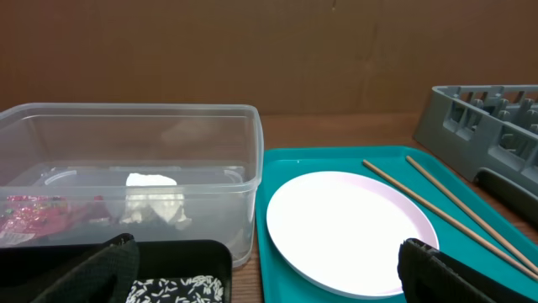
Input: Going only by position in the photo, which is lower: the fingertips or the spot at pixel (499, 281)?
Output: the spot at pixel (499, 281)
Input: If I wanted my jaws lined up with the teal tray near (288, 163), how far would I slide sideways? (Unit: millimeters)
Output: 30 millimeters right
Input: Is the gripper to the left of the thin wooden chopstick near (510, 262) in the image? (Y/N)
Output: Y
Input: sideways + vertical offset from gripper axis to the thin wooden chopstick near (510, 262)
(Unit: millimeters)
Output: 259 millimeters right, 161 millimeters down
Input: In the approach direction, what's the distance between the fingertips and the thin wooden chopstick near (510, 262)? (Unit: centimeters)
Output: 13.9 centimeters
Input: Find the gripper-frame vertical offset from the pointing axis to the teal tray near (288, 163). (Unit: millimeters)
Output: 138 millimeters down
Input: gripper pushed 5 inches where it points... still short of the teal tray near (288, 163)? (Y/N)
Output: Y
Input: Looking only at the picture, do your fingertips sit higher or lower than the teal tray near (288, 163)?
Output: lower
